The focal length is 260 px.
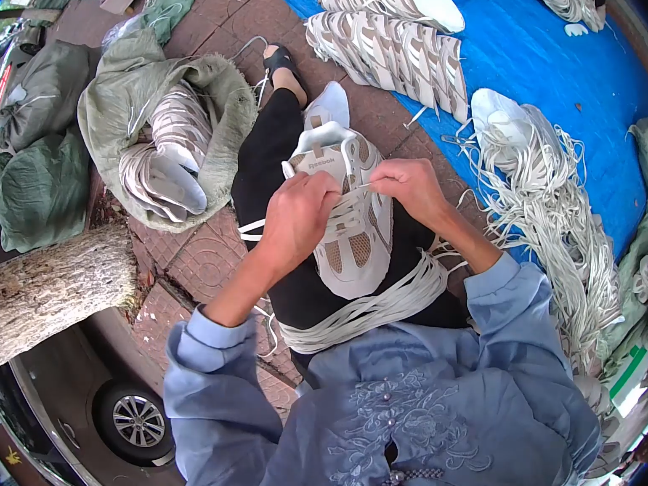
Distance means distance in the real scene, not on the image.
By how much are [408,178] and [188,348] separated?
31.0cm

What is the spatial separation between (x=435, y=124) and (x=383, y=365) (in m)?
0.603

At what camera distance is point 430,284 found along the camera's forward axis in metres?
0.354

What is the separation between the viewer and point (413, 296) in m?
0.350

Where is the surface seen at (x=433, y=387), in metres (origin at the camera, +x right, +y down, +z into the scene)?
(0.110, 0.143, 0.210)

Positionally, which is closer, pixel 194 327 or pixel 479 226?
pixel 194 327

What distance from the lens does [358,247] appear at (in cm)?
32.8

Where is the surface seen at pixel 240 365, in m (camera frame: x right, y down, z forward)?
(-0.118, 0.176, 0.327)

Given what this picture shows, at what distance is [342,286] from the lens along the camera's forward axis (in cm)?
33.1

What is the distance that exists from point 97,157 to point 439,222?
3.006 ft

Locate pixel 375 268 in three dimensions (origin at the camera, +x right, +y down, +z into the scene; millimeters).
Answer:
(67, 32, 326)

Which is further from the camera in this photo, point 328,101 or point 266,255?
point 328,101

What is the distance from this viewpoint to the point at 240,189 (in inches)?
14.09

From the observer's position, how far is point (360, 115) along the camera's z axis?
0.639m

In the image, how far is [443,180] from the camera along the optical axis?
638 mm

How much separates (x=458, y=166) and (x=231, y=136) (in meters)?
0.631

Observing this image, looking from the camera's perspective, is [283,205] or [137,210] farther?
[137,210]

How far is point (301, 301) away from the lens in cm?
40.4

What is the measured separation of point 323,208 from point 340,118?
483mm

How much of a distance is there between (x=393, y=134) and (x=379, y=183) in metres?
0.419

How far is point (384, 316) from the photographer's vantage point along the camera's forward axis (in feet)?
1.177

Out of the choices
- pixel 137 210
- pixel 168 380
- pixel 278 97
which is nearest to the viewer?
pixel 168 380

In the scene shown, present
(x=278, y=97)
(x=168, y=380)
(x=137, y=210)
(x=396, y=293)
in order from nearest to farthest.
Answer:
(x=168, y=380) < (x=396, y=293) < (x=278, y=97) < (x=137, y=210)
